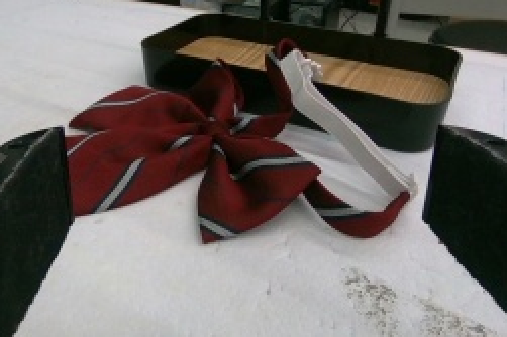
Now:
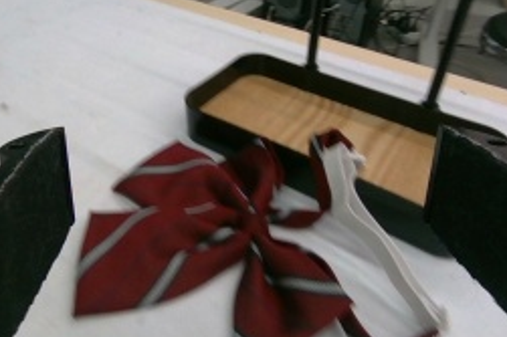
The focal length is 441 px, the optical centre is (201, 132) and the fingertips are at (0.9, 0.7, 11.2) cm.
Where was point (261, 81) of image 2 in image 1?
[218, 40]
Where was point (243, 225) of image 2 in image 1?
[204, 131]
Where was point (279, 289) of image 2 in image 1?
[244, 175]
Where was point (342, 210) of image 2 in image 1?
[301, 97]
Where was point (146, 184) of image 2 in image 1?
[102, 114]
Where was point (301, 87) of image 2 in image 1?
[258, 42]
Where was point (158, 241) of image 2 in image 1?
[115, 152]
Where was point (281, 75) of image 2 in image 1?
[237, 34]
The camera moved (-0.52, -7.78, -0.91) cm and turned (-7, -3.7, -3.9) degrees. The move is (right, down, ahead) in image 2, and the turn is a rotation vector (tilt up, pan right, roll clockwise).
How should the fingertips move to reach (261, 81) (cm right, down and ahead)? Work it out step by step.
Match in image 1: (218, 40)
Lens distortion: small
Without the rotation = (218, 40) rotated by (7, 3.7, 3.9) degrees = (256, -16)
Shift in y = -16 − 81 = -97 px
Pixels from centre = -16 − 132 = -148 px
Depth = (focal length × move down − pixels from centre × move ahead) / shift = (441 × (-7.78) − (-148) × (-0.91)) / (-97) = (-3430.98 − 134.68) / (-97) = -3565.66 / (-97) = 36.8 cm
Right of the camera = (x − centre x) × depth / focal length = (261 − 201) × 36.8 / 441 = 5.0 cm
Down from the camera = (y − centre y) × depth / focal length = (81 − 132) × 36.8 / 441 = -4.3 cm
Offset = (right, down, depth) − fingertips = (5.0, -4.3, 36.8) − (0.9, 0.7, 11.2) = (4.1, -5.0, 25.6) cm
If I closed now, would that point be between the fingertips? no
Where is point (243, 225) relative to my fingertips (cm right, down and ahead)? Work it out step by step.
Match in image 1: (204, 131)
Lens distortion: small
Without the rotation = (204, 131) rotated by (7, 3.7, 3.9) degrees = (235, 78)
Shift in y = 78 − 225 = -147 px
Pixels from centre = 78 − 132 = -54 px
Depth = (focal length × move down − pixels from centre × move ahead) / shift = (441 × (-7.78) − (-54) × (-0.91)) / (-147) = (-3430.98 − 49.14) / (-147) = -3480.12 / (-147) = 23.7 cm
Right of the camera = (x − centre x) × depth / focal length = (243 − 201) × 23.7 / 441 = 2.3 cm
Down from the camera = (y − centre y) × depth / focal length = (225 − 132) × 23.7 / 441 = 5.0 cm
Offset = (right, down, depth) − fingertips = (2.3, 5.0, 23.7) − (0.9, 0.7, 11.2) = (1.4, 4.3, 12.5) cm
If I closed now, would that point be between the fingertips? no
